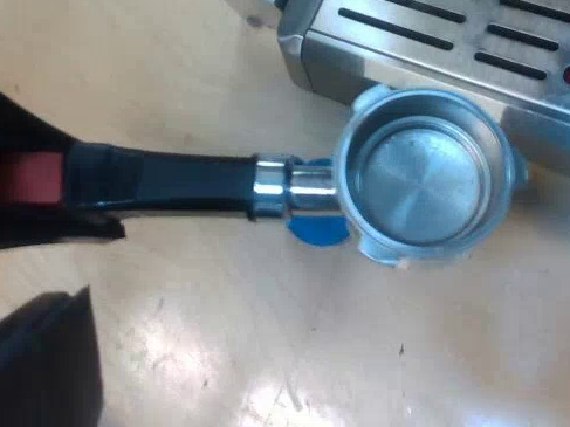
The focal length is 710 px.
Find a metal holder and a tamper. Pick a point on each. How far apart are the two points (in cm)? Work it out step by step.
Metal holder: pixel (426, 176), depth ~ 25.1 cm
Tamper: pixel (315, 231), depth ~ 40.2 cm
Gap in the image plane ~ 6.0 cm
Depth gap = 40.2 - 25.1 = 15.1 cm
Straight-line distance = sqrt(gap in the image plane**2 + depth gap**2) = sqrt(6.0**2 + 15.1**2) = 16.2 cm
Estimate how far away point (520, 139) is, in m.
0.355
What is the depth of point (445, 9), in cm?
36.7
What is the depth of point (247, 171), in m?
0.262
